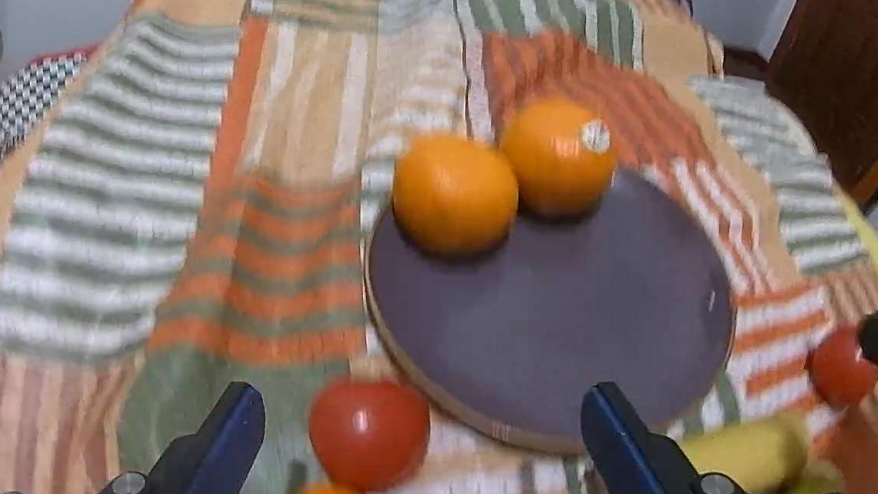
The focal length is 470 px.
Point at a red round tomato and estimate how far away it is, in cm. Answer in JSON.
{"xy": [365, 427], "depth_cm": 15.6}
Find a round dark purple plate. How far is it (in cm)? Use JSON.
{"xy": [622, 295], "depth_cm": 23.2}
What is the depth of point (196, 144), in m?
0.286
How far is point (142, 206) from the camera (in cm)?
24.7
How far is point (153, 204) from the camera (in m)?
0.251
